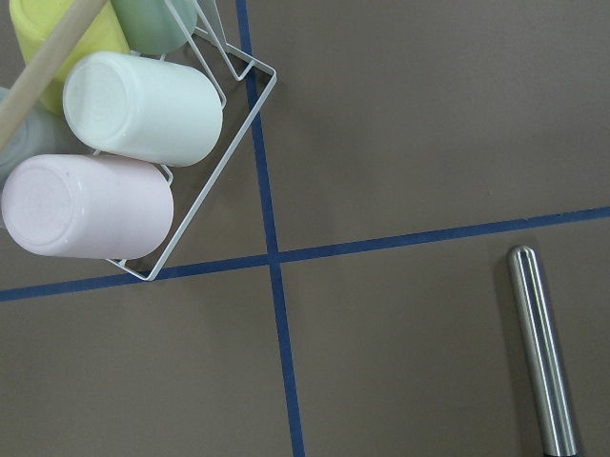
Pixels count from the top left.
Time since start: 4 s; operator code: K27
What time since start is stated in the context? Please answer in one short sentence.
The stated time since start is 4 s.
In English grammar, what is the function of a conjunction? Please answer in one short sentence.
A conjunction joins words, phrases or clauses together.
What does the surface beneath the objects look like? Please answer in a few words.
Flat and greyish-brown with crossing blue lines.
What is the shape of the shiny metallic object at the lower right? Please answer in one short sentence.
It is a long, slender rod with a rounded upper end.
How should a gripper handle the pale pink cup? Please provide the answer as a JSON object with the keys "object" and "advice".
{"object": "pale pink cup", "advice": "Grip it gently around its sides and lift it clear of the wire frame without striking the neighbouring cups."}
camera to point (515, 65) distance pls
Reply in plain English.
Looking through the camera, point (515, 65) is about 42.9 centimetres away.
